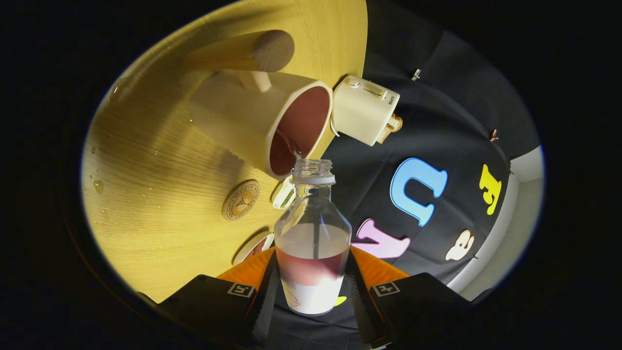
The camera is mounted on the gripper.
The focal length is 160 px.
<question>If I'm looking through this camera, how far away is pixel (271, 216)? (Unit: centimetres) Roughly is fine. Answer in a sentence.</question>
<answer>Pixel (271, 216) has a depth from the camera of 43 centimetres.</answer>
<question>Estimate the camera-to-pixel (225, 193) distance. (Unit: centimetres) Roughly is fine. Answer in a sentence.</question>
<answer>The distance between the lens and pixel (225, 193) is 22 centimetres.</answer>
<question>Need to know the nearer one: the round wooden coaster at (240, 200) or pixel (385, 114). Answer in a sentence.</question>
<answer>Weighing the round wooden coaster at (240, 200) against pixel (385, 114) for camera distance, the nearer is the round wooden coaster at (240, 200).</answer>
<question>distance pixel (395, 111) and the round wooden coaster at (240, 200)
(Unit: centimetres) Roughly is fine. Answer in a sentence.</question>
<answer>The distance separating pixel (395, 111) and the round wooden coaster at (240, 200) is roughly 83 centimetres.</answer>
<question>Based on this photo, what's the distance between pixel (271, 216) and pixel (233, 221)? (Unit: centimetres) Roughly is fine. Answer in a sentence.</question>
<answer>Pixel (271, 216) and pixel (233, 221) are 17 centimetres apart.</answer>
